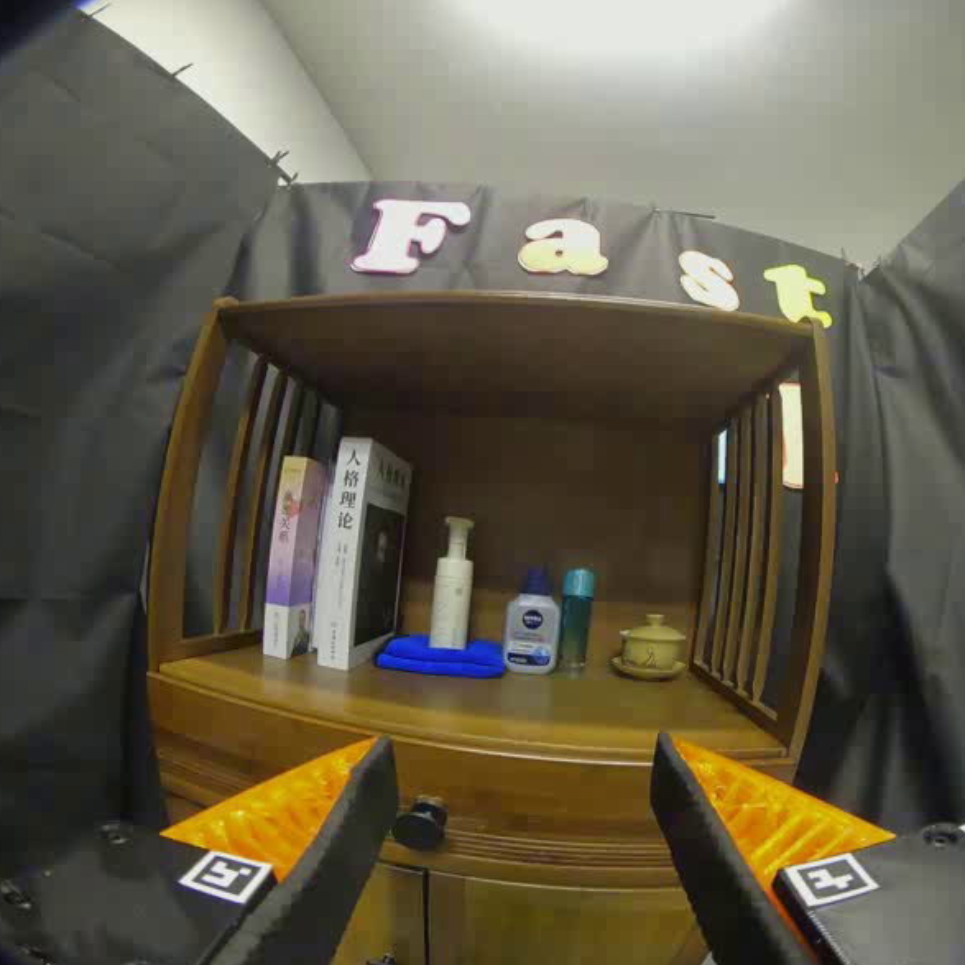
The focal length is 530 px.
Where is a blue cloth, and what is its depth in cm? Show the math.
Location: (406, 655)
Edges: (382, 651), (502, 661)
Size in pixels = √((502 - 382)² + (661 - 651)²) = 120 px
Physical size ≈ 13.2 cm
Distance = focal length × physical size / size in pixels = 530 × 13.2 / 120 = 58.3 cm
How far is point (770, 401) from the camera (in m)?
0.50
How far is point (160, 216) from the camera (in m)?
0.81
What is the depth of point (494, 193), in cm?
136.2
